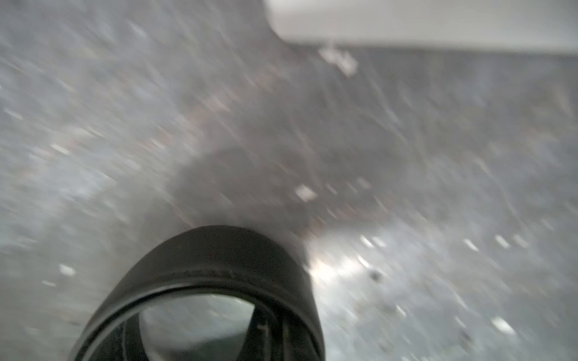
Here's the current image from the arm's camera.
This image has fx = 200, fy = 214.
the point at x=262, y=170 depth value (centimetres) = 9.0
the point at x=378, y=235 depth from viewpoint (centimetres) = 9.4
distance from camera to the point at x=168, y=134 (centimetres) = 8.8
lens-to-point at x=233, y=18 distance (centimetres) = 7.6
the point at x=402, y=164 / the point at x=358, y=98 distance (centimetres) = 3.2
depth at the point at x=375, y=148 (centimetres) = 8.5
